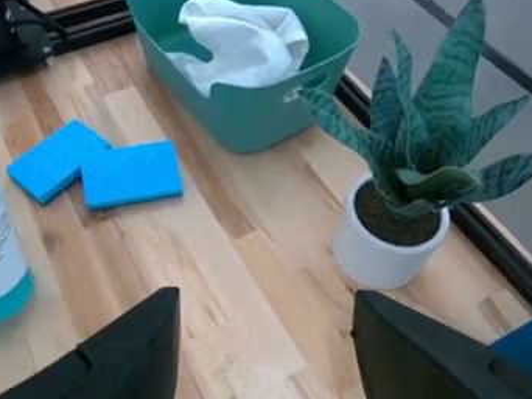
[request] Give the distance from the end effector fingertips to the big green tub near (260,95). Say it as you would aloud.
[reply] Seventeen inches.
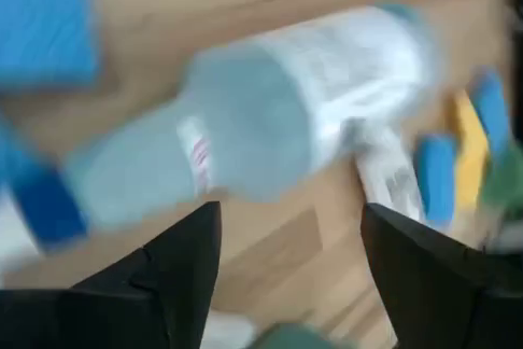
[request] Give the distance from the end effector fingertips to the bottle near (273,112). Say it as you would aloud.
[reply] Three inches.
